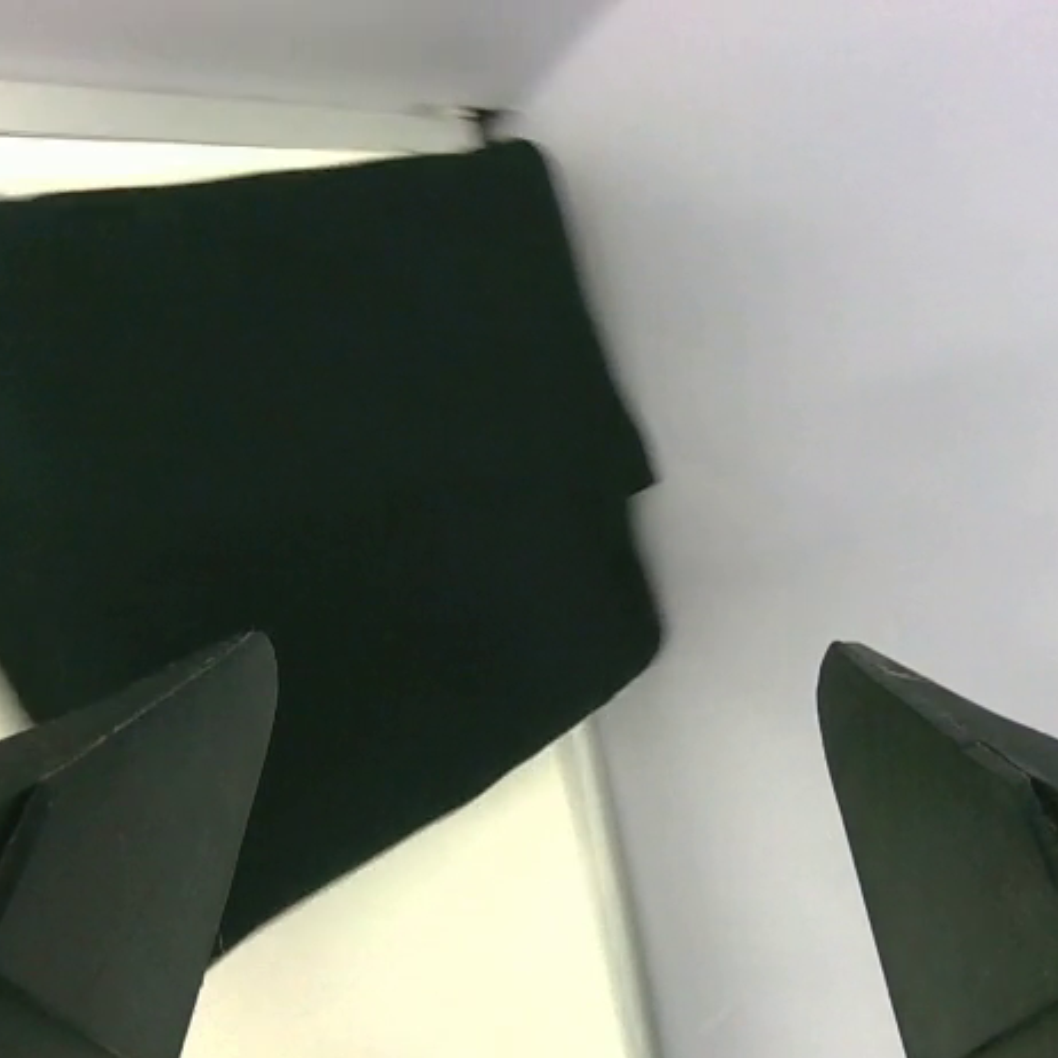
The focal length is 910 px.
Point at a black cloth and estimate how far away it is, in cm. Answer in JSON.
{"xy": [301, 406], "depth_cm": 32.7}
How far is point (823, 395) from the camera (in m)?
0.309
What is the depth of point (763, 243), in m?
0.318
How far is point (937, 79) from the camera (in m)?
0.252
